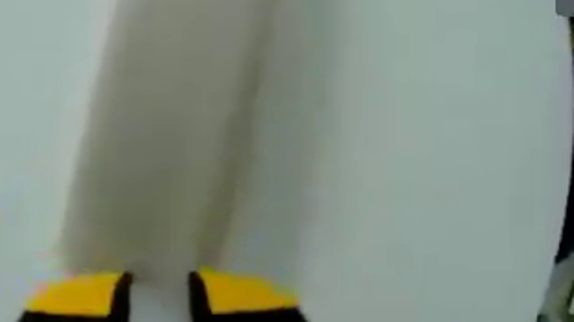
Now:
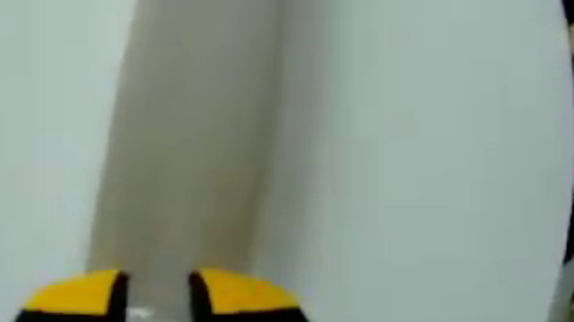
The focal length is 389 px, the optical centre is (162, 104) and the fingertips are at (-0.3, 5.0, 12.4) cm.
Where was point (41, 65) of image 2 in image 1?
[27, 53]
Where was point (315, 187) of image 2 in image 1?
[305, 180]
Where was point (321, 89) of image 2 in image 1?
[312, 82]
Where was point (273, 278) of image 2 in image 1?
[269, 275]
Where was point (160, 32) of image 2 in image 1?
[140, 19]
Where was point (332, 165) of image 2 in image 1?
[323, 159]
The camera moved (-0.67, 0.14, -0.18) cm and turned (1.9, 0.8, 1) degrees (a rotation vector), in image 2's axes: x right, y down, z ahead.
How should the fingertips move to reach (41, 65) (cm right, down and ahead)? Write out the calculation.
Same point in image 1: (27, 53)
Lens distortion: too large to triangulate
Depth by eye ≈ 16.1 cm
Right of the camera ≈ -5.2 cm
Down from the camera ≈ -1.7 cm
Offset = (right, down, depth) − fingertips = (-5.2, -1.7, 16.1) − (-0.3, 5.0, 12.4) = (-4.9, -6.7, 3.7) cm
Is that point where the fingertips would close? no
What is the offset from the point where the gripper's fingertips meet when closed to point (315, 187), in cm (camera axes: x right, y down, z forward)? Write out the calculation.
Same point in image 1: (305, 180)
Lens distortion: too large to triangulate
Depth by eye ≈ 14.9 cm
Right of the camera ≈ 6.3 cm
Down from the camera ≈ 3.4 cm
Offset = (right, down, depth) − fingertips = (6.3, 3.4, 14.9) − (-0.3, 5.0, 12.4) = (6.6, -1.6, 2.5) cm
Is that point where the fingertips would close? no
